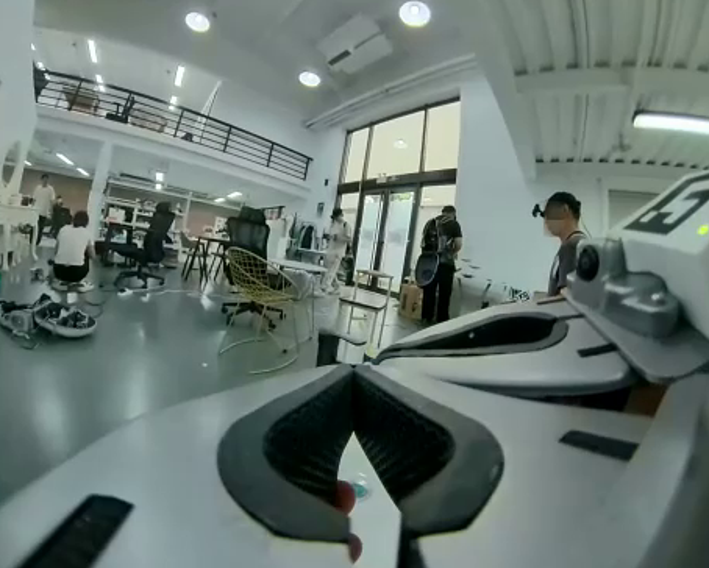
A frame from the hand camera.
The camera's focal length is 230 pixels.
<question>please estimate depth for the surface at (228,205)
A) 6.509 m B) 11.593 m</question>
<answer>A</answer>
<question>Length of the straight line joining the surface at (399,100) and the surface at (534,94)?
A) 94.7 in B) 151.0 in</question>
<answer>B</answer>
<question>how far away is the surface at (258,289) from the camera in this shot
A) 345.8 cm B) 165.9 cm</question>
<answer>B</answer>
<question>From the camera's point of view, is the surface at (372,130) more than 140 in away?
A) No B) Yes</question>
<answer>B</answer>
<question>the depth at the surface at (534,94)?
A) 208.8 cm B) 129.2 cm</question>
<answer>B</answer>
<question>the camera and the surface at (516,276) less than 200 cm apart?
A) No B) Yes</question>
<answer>A</answer>
